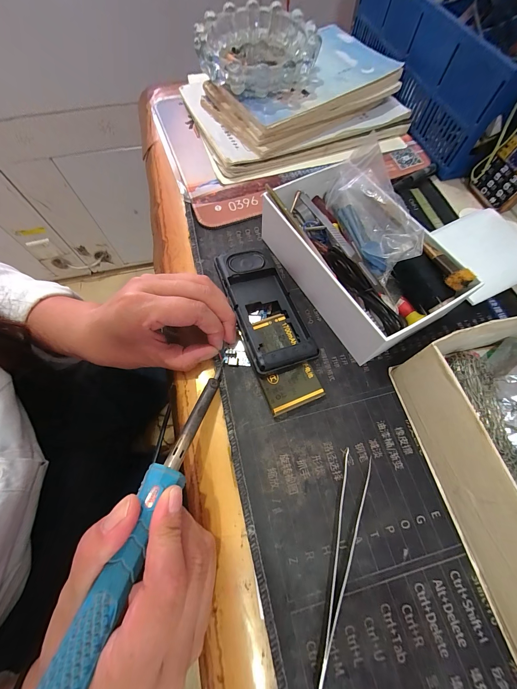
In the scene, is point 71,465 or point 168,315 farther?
point 71,465

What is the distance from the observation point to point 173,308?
0.623 ft

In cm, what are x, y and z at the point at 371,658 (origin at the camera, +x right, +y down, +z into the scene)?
(6.7, 18.5, 15.6)

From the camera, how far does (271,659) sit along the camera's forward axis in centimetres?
15.8

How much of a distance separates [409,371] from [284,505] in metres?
0.134

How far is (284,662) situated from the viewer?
15.6 centimetres

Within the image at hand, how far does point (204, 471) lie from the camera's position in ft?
0.658

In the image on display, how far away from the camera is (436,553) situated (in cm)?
17.6

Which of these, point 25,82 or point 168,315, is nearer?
point 168,315

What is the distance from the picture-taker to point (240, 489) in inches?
7.51

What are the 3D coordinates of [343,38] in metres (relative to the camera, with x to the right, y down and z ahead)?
(0.112, -0.403, 0.350)

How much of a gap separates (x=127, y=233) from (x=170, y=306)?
1035 millimetres

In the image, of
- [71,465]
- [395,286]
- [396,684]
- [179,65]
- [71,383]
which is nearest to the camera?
[396,684]

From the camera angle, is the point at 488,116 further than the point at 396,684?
Yes

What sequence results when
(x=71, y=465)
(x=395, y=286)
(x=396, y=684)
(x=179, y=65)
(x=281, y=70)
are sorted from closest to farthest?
(x=396, y=684) → (x=395, y=286) → (x=281, y=70) → (x=71, y=465) → (x=179, y=65)

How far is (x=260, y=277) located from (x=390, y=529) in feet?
0.719

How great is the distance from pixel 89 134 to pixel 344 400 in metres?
0.978

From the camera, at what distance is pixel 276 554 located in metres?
0.176

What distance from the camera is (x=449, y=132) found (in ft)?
0.998

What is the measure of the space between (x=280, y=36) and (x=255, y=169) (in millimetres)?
169

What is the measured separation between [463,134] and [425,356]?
27.9cm

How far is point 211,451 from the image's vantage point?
0.667 feet

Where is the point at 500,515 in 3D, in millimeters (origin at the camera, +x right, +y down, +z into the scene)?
(138, 97, 151)
